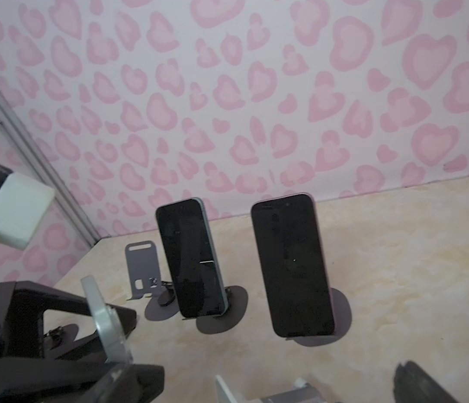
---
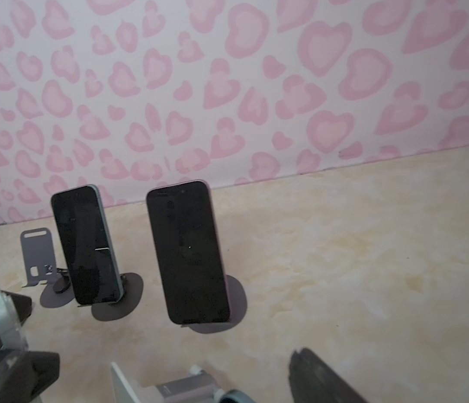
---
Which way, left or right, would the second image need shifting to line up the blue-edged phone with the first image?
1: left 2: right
2: right

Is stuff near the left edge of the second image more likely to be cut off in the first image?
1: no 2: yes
1: no

